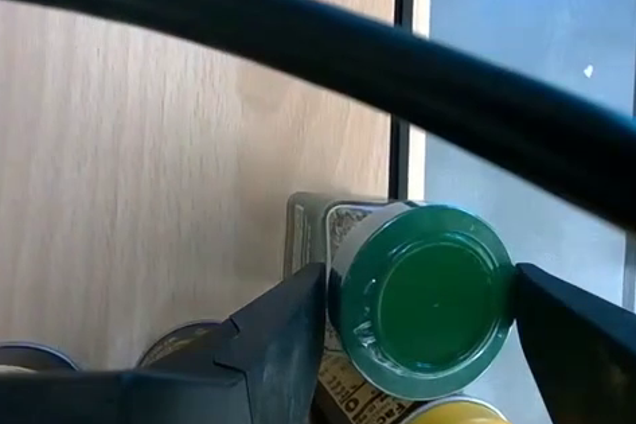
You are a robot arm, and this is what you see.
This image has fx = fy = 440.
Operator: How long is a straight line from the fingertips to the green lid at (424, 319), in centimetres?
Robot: 1.6
